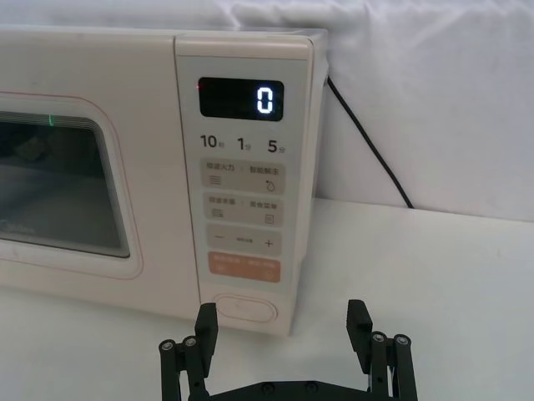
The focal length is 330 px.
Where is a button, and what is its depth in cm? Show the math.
Location: (236, 307)
Endpoints: (216, 303), (277, 313)
Span in the image = √((277 − 216)² + (313 − 303)²) = 62 px
Actual span ≈ 5.4 cm
Depth = focal length × actual span ÷ span in the image = 330 × 5.4 ÷ 62 = 28.7 cm
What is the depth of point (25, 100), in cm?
22.9
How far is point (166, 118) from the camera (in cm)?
21.5
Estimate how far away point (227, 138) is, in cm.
21.2
